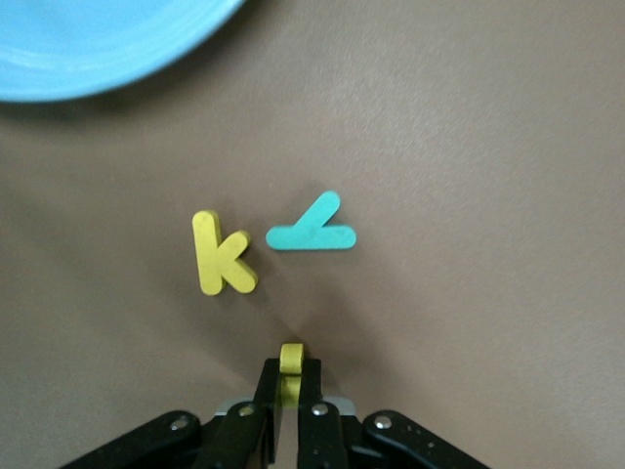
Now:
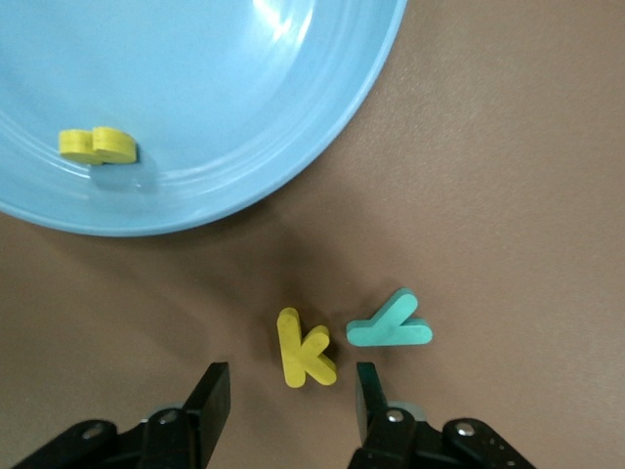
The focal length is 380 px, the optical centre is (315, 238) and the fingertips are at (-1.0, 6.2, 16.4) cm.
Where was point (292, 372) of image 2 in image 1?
[208, 276]
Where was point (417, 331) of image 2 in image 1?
[340, 234]
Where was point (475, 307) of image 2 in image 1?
[402, 210]
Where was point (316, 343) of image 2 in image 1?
[234, 245]
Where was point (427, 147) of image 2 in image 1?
[352, 39]
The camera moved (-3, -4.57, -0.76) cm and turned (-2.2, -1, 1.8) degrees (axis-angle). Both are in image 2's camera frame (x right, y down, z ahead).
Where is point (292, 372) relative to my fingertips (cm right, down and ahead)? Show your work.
Same point in image 1: (208, 276)
Lens distortion: small
With the camera's turn undone = (208, 276) rotated by (2.2, 1, -1.8) degrees = (216, 264)
Disparity in y = 264 - 372 = -108 px
Pixels from centre = 264 - 238 = 26 px
Depth = (focal length * move down - pixels from centre * move ahead) / disparity = (380 * (-4.57) - 26 * (-0.76)) / (-108) = (-1736.6 - (-19.76)) / (-108) = -1716.84 / (-108) = 15.9 cm
Right of the camera = (x - centre x) * depth / focal length = (292 - 315) * 15.9 / 380 = -1.0 cm
Down from the camera = (y - centre y) * depth / focal length = (372 - 238) * 15.9 / 380 = 5.6 cm
Offset = (right, down, depth) - fingertips = (-1.0, 5.6, 15.9) - (-1.0, 6.2, 16.4) = (0.0, -0.6, -0.5) cm
Between the fingers? yes
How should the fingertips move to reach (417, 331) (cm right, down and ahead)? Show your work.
Same point in image 1: (340, 234)
Lens distortion: small
With the camera's turn undone = (340, 234) rotated by (2.2, 1, -1.8) degrees = (346, 218)
Disparity in y = 218 - 331 = -113 px
Pixels from centre = 218 - 238 = -20 px
Depth = (focal length * move down - pixels from centre * move ahead) / disparity = (380 * (-4.57) - (-20) * (-0.76)) / (-113) = (-1736.6 - 15.2) / (-113) = -1751.8 / (-113) = 15.5 cm
Right of the camera = (x - centre x) * depth / focal length = (417 - 315) * 15.5 / 380 = 4.2 cm
Down from the camera = (y - centre y) * depth / focal length = (331 - 238) * 15.5 / 380 = 3.8 cm
Offset = (right, down, depth) - fingertips = (4.2, 3.8, 15.5) - (-1.0, 6.2, 16.4) = (5.2, -2.4, -0.9) cm
Between the fingers? no
